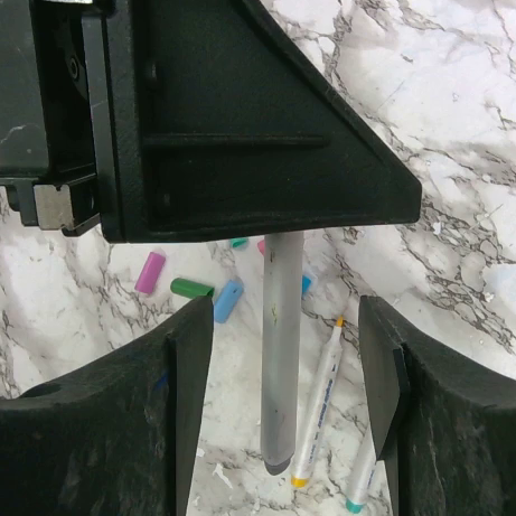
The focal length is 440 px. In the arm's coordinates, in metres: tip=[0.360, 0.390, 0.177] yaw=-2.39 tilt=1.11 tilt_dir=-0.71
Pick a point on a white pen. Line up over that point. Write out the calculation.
White pen: at (322, 384)
Going straight down, the gripper lands at: (286, 303)
Error right in the image ≈ -0.013 m (measured parallel to the ground, though from here the point appears right of the landing spot)
Error up in the image ≈ -0.039 m
Image right, in the arm's axes = (cos(yaw), sin(yaw)) = (cos(-2.39), sin(-2.39)) = (-0.731, -0.683)
Image up, in the arm's axes = (-sin(yaw), cos(yaw)) = (0.683, -0.731)
Move = error right × image right + error up × image up = -0.013 × (-0.731, -0.683) + (-0.039) × (0.683, -0.731) = (-0.017, 0.037) m
New position = tip + move = (0.360, 0.390) + (-0.017, 0.037) = (0.343, 0.427) m
Length of the move = √((-0.017)² + 0.037²) = 0.041 m
Lined up already (within 0.02 m)? 0.041 ≥ 0.02, so no
